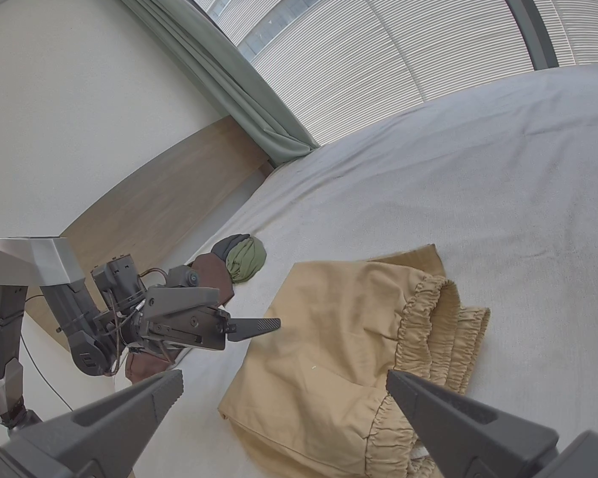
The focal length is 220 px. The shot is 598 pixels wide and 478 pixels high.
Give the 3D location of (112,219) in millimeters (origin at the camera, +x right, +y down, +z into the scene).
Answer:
(-784, -102, 747)

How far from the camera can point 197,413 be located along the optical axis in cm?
23.9

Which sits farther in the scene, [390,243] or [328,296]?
[390,243]

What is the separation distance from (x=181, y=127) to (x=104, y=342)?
4.067 feet

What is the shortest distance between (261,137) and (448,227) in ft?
4.00

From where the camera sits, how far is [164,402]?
0.06 m

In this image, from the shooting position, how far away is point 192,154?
1.07 metres

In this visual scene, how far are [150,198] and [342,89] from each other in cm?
111.1

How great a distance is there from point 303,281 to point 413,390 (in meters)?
0.23

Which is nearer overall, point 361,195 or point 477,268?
point 477,268

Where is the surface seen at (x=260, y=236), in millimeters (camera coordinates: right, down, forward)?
(-109, -7, 631)

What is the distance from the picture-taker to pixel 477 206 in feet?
0.83

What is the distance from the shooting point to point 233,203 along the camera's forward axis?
119.9 centimetres

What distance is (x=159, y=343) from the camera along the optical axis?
18.1cm

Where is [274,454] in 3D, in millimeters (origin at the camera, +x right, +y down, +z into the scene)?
(-19, 193, 142)

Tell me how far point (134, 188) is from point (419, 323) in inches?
44.10

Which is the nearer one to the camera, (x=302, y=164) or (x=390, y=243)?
(x=390, y=243)

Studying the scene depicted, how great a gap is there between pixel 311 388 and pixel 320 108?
133.3cm

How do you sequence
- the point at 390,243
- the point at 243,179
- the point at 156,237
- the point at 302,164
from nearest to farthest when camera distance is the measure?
1. the point at 390,243
2. the point at 156,237
3. the point at 302,164
4. the point at 243,179

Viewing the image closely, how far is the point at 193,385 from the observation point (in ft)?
0.97

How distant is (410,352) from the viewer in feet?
0.47

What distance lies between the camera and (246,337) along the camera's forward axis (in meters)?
0.23

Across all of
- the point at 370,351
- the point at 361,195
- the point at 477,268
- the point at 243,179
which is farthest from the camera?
the point at 243,179
